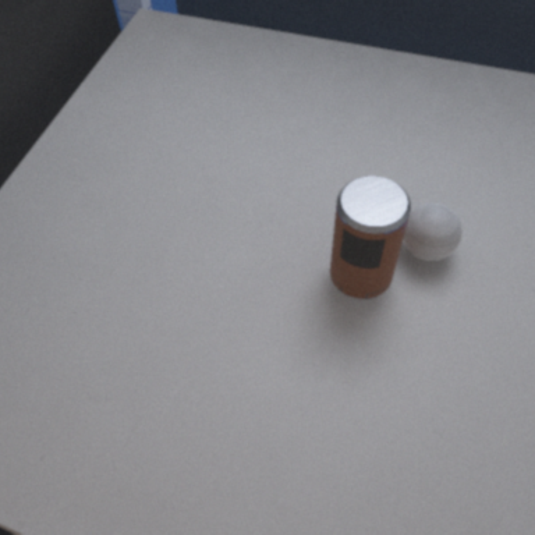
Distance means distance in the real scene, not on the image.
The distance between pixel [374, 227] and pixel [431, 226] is 0.106m.
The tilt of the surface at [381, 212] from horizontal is 0°.
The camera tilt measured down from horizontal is 56°.
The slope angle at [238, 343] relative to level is 0°.
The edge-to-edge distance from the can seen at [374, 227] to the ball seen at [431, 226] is 0.017m.
